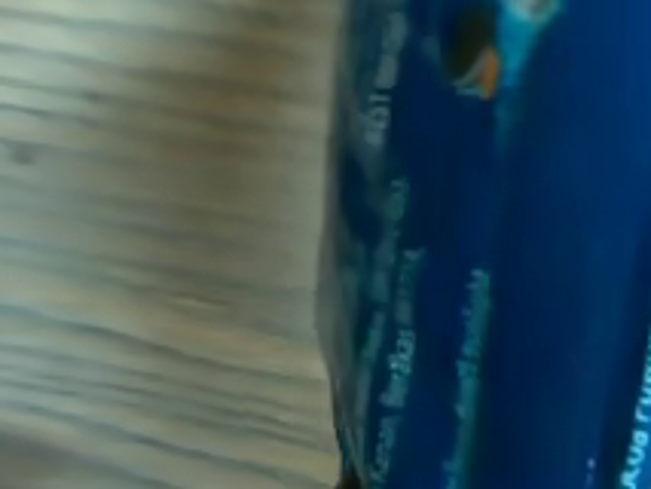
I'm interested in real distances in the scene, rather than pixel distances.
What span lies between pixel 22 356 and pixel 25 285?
1.7 cm

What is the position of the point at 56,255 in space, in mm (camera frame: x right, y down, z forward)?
(-63, 2, 253)

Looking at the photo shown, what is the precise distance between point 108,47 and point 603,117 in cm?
20.5

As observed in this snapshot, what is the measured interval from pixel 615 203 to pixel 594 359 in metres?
0.010

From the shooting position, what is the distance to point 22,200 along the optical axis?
250mm

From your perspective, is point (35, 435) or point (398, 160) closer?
point (398, 160)

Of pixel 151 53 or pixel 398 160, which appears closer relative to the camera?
pixel 398 160

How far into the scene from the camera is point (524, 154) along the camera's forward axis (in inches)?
2.47

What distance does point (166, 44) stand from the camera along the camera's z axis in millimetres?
250

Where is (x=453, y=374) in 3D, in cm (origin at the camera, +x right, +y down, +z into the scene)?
(0.9, 0.9, 6.8)

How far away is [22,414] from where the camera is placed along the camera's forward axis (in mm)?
256

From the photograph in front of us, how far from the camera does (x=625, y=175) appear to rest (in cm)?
6.0

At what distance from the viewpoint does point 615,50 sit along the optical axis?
5.9cm

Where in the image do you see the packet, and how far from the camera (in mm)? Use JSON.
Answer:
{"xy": [551, 117], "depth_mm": 61}

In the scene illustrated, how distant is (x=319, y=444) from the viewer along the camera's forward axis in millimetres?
265

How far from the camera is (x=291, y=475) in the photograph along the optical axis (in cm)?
26.5
